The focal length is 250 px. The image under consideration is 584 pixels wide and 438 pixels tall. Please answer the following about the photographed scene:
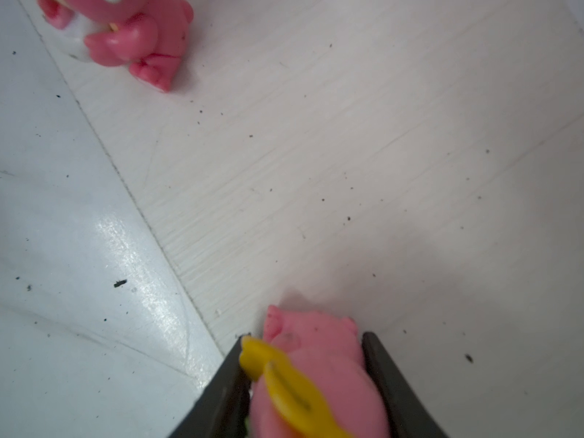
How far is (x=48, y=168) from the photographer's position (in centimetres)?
17.9

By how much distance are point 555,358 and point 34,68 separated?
1.108 feet

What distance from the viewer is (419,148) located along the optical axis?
0.322 ft

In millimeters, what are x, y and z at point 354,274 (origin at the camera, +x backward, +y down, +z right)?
(-101, 21, 26)

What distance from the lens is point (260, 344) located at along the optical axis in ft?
0.245

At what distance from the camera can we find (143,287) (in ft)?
0.576

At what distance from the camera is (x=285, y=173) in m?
0.102

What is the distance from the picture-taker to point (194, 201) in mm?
105

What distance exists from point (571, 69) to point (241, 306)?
0.167 metres

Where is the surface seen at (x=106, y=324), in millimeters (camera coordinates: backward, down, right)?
(-177, 67, -126)

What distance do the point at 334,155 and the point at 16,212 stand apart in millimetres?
224

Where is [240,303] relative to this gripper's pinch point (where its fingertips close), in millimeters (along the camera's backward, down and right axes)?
(-8, -14, -25)

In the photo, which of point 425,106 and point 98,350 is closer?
point 425,106

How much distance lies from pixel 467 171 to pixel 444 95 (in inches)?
1.24

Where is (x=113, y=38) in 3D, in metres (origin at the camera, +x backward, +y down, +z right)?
(-0.082, -0.057, -0.059)

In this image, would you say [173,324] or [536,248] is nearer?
[536,248]

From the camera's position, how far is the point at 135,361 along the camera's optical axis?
0.578 feet

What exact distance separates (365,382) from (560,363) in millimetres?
98

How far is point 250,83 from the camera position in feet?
0.333

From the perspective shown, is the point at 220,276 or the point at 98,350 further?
the point at 98,350

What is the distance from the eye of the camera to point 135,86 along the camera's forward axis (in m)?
0.105

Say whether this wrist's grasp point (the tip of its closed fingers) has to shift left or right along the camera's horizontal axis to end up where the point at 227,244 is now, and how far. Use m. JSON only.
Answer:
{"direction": "left", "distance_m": 0.031}

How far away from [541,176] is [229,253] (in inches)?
5.26

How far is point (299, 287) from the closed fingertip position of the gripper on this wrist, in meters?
0.021

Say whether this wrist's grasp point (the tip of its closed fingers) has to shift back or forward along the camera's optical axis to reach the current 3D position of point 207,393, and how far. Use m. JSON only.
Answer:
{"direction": "back", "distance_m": 0.028}
